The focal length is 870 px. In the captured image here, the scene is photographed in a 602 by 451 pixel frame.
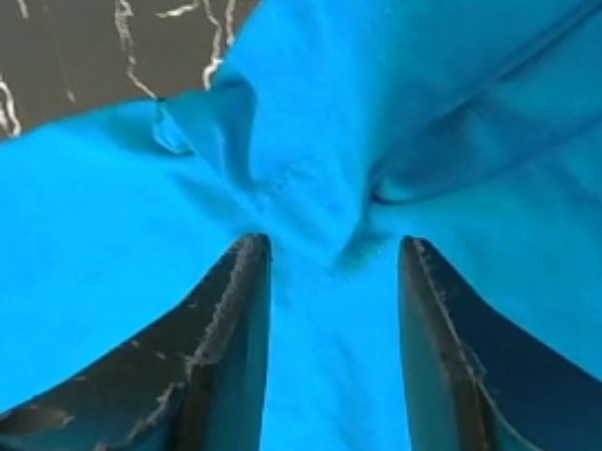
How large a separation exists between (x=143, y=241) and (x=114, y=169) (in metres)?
0.023

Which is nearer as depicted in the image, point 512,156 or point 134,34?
point 512,156

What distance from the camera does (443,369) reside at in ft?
0.300

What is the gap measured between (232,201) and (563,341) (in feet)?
0.307

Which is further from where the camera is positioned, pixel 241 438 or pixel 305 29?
pixel 305 29

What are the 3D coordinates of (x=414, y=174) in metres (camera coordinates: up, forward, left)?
(0.011, 0.176, -0.023)

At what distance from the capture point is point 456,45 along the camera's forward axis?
16.1 centimetres

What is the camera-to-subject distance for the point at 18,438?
7.1cm

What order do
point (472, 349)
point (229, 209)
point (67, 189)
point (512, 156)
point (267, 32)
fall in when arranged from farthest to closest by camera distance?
point (67, 189)
point (229, 209)
point (267, 32)
point (512, 156)
point (472, 349)

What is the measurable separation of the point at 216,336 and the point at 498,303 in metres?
0.095

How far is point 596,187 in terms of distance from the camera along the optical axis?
162 millimetres

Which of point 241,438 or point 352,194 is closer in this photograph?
point 241,438

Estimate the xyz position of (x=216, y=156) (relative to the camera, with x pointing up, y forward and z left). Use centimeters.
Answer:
(1.7, 20.9, 2.0)

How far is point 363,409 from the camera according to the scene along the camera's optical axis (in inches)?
8.61

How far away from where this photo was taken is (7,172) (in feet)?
1.017

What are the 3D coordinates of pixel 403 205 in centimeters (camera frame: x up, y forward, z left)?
(0.5, 18.5, -2.2)

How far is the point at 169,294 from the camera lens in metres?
0.261

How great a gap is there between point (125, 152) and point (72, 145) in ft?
0.098

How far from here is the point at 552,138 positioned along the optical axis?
0.163 metres

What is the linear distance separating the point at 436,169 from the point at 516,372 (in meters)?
0.089

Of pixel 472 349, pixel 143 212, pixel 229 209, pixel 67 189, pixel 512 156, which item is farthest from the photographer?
pixel 67 189

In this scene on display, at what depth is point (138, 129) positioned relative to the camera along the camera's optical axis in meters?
0.252

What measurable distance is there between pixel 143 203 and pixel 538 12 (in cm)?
14.2
